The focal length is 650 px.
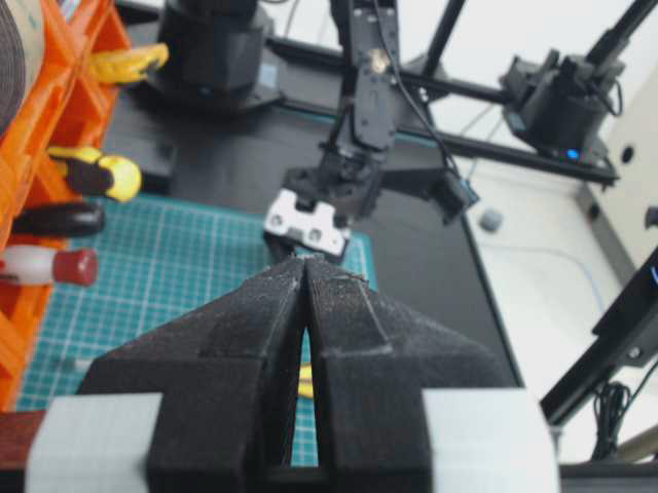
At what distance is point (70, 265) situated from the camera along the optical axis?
30.9 cm

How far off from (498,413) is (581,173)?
882 millimetres

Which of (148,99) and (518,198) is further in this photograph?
(518,198)

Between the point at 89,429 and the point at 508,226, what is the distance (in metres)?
2.034

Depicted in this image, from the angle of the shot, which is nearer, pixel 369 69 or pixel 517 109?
pixel 369 69

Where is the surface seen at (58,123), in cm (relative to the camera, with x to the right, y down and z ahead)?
(-17.1, -7.8, 43.1)

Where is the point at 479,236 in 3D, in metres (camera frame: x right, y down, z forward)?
(0.478, -0.016, 1.921)

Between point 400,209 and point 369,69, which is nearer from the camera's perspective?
point 369,69

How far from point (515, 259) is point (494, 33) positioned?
667 millimetres

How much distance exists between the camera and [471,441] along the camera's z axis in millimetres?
65

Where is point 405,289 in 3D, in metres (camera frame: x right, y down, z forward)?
(0.084, 0.044, 0.620)

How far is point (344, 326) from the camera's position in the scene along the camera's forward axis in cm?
9.2

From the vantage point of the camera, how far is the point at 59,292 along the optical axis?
50.2 centimetres

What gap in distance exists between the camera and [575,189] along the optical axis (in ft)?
7.380

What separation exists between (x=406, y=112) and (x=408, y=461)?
33.18 inches

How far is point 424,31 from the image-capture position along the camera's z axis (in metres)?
1.874

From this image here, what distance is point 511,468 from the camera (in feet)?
0.204

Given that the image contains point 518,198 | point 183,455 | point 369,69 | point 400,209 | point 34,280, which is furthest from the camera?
point 518,198

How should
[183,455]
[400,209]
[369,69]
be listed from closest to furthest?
[183,455], [369,69], [400,209]

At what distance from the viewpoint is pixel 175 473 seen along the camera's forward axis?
0.062 meters

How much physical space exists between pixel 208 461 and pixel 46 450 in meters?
0.016

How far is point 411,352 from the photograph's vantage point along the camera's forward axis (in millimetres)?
77

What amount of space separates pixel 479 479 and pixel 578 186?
2.363 meters
